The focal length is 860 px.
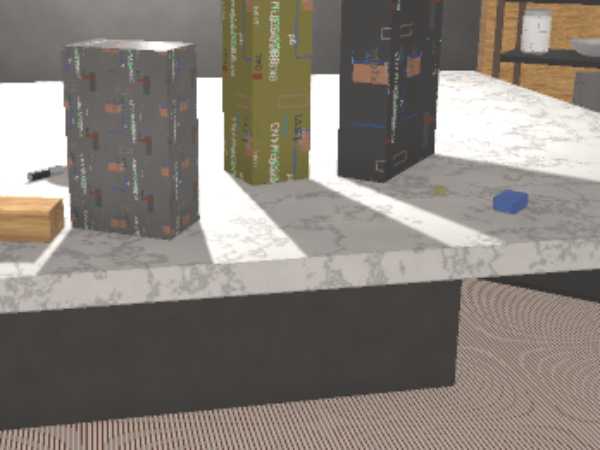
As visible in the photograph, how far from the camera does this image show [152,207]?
0.75m

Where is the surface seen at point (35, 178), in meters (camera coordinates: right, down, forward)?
(-0.291, -0.051, 0.931)

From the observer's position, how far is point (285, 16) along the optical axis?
0.89 meters

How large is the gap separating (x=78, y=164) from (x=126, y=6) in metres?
0.89

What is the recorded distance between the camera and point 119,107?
0.73 meters

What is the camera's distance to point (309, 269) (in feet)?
2.38

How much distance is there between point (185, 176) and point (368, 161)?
252mm

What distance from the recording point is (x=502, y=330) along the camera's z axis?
90.45 inches

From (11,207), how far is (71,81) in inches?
4.83

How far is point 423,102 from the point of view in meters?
1.02

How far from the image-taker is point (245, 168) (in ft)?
3.07

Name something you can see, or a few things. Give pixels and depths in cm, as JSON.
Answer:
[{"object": "box", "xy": [131, 137], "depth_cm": 73.9}]

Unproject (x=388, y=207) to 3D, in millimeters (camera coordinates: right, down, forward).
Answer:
(88, -17, 862)

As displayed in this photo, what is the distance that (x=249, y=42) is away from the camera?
2.905ft
